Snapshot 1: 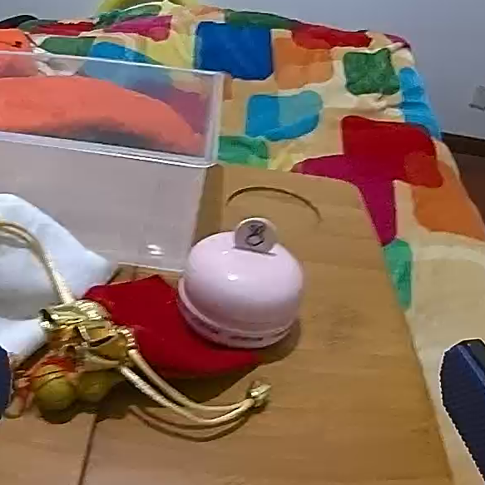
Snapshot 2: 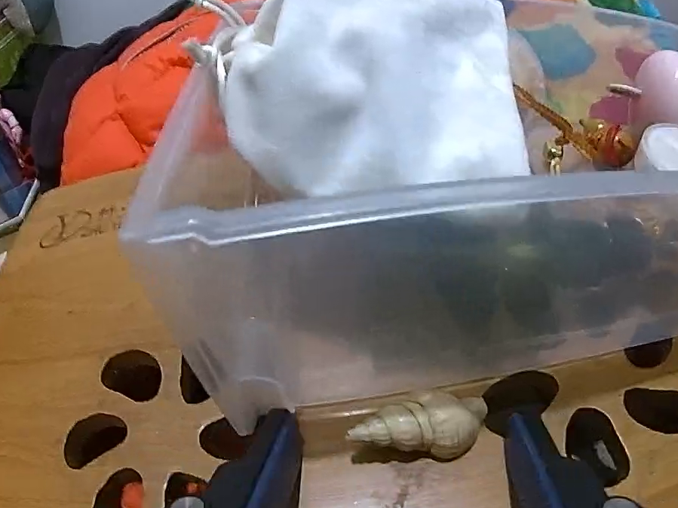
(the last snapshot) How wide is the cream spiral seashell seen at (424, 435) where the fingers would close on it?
1.6cm.
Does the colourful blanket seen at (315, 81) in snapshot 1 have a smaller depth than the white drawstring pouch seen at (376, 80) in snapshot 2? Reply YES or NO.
NO.
